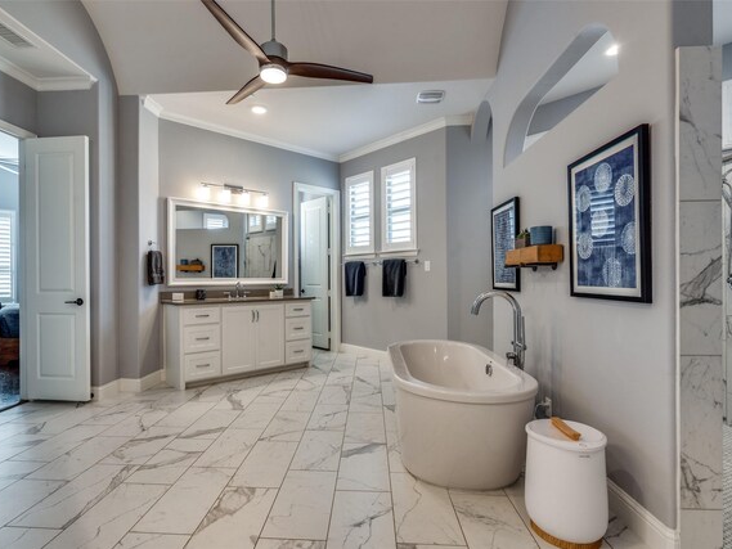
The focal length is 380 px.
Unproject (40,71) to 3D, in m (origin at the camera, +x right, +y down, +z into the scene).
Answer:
(-2.69, -1.68, 3.00)

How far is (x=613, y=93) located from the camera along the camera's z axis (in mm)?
1734

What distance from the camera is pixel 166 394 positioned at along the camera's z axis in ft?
11.3

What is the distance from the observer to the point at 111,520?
1.67 metres

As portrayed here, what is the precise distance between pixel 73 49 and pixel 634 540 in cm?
469

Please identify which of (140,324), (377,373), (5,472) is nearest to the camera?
(5,472)

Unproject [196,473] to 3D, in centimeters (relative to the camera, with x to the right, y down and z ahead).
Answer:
(-96, 112, 208)

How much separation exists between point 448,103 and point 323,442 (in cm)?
347

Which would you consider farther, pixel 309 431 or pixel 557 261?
pixel 309 431

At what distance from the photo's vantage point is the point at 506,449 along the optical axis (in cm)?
188

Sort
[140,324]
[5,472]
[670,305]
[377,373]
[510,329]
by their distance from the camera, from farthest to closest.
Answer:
[377,373] → [140,324] → [510,329] → [5,472] → [670,305]

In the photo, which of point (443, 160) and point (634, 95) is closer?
point (634, 95)

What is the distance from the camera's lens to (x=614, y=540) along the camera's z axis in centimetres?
161

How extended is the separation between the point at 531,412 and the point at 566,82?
10.4 ft

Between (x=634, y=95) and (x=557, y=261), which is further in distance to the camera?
(x=557, y=261)

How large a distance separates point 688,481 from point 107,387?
13.1 feet

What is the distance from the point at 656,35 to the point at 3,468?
12.7 feet

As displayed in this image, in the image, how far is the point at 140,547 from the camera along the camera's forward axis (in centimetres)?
151

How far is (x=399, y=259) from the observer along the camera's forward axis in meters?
4.71

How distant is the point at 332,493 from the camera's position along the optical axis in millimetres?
1925

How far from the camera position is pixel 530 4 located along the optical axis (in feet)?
8.19

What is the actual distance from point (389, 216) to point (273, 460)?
133 inches

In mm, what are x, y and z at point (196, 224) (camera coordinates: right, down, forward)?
(-1928, -568, 4174)
